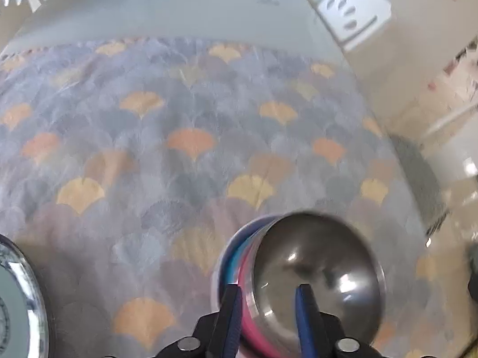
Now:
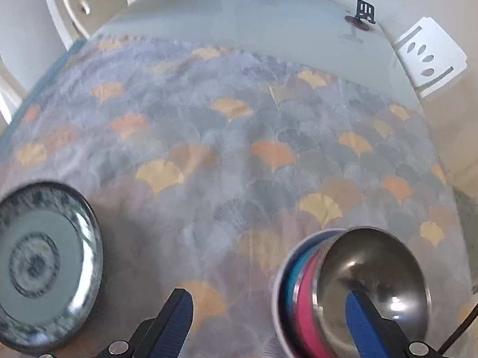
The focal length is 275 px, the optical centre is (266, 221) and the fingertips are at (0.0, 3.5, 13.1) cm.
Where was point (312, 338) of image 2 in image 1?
[259, 335]
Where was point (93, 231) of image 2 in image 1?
[27, 273]
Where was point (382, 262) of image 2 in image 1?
[323, 243]
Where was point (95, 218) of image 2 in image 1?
[26, 259]
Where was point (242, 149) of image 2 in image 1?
[158, 145]
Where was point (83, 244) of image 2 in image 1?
[22, 289]
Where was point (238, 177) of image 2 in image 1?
[158, 177]
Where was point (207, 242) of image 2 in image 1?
[140, 254]
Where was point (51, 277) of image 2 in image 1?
[5, 331]
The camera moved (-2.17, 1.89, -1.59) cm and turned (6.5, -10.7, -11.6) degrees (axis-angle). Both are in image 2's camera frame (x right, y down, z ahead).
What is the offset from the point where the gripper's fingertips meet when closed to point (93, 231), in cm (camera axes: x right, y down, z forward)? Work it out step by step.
Match in image 1: (27, 273)
Lens distortion: large, but it has little effect on this depth
Corrected for the turn = (27, 273) rotated by (-6.5, 10.7, 11.6) degrees = (95, 258)
Disparity in y = 258 - 231 = 27 px
Pixels from centre = 258 - 221 = 37 px
Depth = (focal length * move down - pixels from centre * move ahead) / disparity = (275 * 1.89 - 37 * (-1.59)) / 27 = (519.75 - (-58.83)) / 27 = 578.58 / 27 = 21.4 cm
Right of the camera ~ -15.7 cm
Down from the camera ~ 0.9 cm
From the fingertips = (right, down, depth) - fingertips = (-15.7, 0.9, 21.4) - (0.0, 3.5, 13.1) = (-15.7, -2.6, 8.3) cm
Between the fingers? no
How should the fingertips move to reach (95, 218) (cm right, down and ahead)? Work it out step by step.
Match in image 1: (26, 259)
Lens distortion: too large to triangulate
Estimated depth ~ 22.8 cm
Right of the camera ~ -16.5 cm
Down from the camera ~ -0.3 cm
From the fingertips = (right, down, depth) - fingertips = (-16.5, -0.3, 22.8) - (0.0, 3.5, 13.1) = (-16.5, -3.8, 9.7) cm
Between the fingers? no
